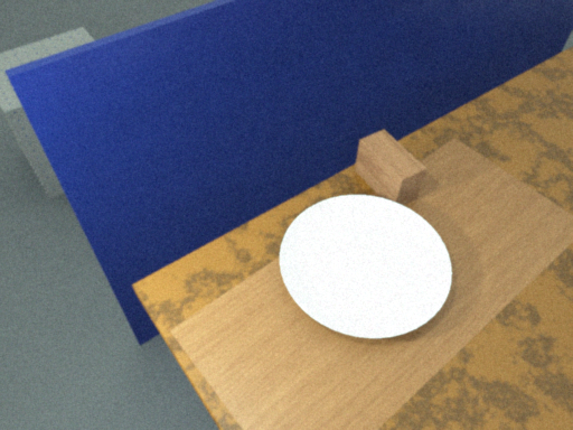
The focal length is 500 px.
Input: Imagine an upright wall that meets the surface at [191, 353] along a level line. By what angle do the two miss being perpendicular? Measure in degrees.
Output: approximately 1°
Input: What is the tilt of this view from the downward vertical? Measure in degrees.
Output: approximately 39°
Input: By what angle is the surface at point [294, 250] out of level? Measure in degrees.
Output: approximately 24°
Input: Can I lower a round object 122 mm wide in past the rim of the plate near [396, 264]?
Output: yes
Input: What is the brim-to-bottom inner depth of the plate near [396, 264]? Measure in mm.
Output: approximately 24 mm
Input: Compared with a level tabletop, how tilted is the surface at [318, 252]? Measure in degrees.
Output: approximately 1°
